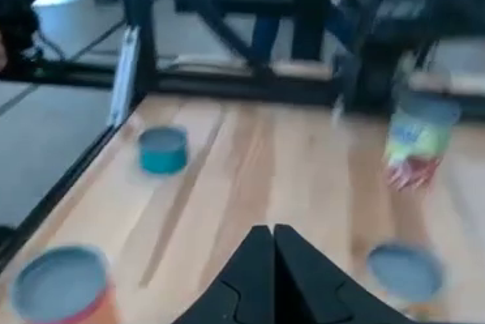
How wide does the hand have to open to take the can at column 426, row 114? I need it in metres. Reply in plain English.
A grasp on the can at column 426, row 114 requires a jaw opening of about 0.062 metres.
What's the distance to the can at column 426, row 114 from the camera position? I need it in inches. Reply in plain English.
The z-distance from the camera to the can at column 426, row 114 is 17.8 inches.
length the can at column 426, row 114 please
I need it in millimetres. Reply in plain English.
The longest measurement of the can at column 426, row 114 is around 112 millimetres.
